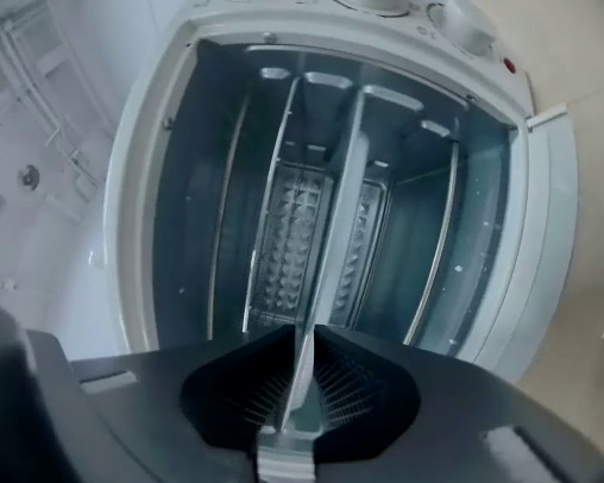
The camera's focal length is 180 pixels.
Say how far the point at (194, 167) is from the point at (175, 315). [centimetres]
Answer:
approx. 10.7 centimetres
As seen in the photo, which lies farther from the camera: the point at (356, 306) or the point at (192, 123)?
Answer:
the point at (356, 306)
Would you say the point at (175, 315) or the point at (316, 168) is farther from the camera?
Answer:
the point at (316, 168)
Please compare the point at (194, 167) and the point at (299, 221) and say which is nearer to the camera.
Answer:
the point at (194, 167)
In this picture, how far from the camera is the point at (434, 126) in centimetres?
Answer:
approx. 10.5 centimetres
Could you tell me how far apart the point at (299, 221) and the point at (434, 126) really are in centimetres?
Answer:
approx. 24.3 centimetres
